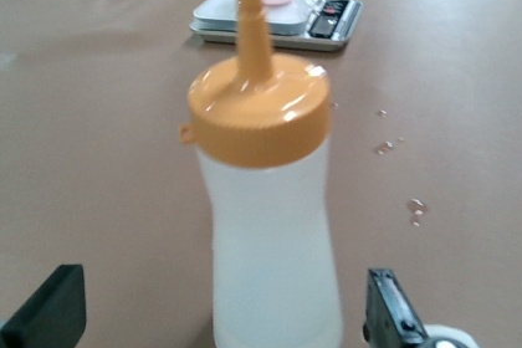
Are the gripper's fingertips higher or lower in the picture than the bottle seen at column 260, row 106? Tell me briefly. In the picture, the gripper's fingertips appear lower than the bottle seen at column 260, row 106.
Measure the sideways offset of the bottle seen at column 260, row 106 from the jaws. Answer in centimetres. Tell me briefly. Approximately 1.0 cm to the right.
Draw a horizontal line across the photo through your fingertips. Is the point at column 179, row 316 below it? Yes.
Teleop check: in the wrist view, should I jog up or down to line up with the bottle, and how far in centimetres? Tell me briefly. Go 5.8 cm up.
